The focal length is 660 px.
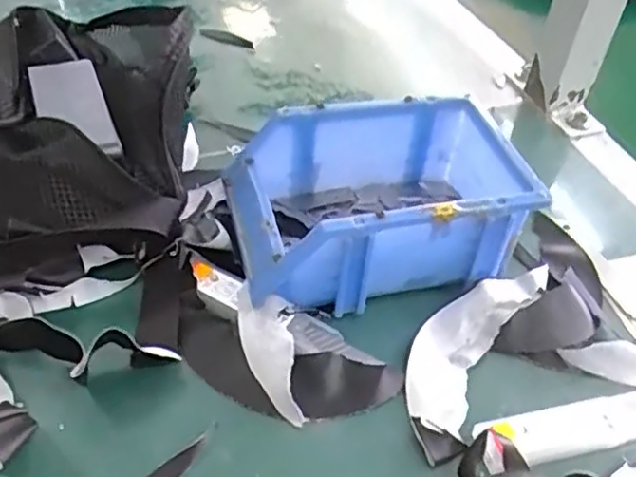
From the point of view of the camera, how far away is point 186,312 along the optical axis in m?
0.40

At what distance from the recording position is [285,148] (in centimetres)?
44.7

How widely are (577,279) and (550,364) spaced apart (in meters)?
0.08

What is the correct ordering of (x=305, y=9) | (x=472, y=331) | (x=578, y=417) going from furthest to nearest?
(x=305, y=9) → (x=472, y=331) → (x=578, y=417)

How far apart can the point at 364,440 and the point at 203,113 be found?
1.114ft

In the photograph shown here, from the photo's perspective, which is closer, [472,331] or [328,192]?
[472,331]

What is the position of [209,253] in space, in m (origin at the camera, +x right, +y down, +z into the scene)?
(-0.069, 0.009, 0.418)

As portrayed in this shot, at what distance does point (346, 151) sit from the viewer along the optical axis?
46.9cm

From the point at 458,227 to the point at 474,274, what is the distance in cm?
4.1

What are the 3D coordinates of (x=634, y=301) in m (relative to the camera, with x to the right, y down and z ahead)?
(0.211, 0.042, 0.440)

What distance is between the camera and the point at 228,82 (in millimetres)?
624

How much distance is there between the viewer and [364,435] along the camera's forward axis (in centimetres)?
35.3

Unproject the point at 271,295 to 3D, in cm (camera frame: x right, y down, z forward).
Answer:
(-2.7, 3.4, 38.5)

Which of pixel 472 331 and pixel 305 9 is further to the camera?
pixel 305 9

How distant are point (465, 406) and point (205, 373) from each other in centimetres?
14.7

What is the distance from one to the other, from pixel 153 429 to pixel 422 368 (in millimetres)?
153

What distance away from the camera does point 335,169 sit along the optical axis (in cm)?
47.9

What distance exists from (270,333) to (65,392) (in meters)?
0.12

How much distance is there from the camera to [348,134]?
0.46 m

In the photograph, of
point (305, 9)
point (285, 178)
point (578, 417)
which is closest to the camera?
point (578, 417)

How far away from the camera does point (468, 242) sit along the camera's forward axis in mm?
404

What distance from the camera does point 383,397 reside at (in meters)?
0.37

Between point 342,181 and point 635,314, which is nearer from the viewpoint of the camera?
point 635,314
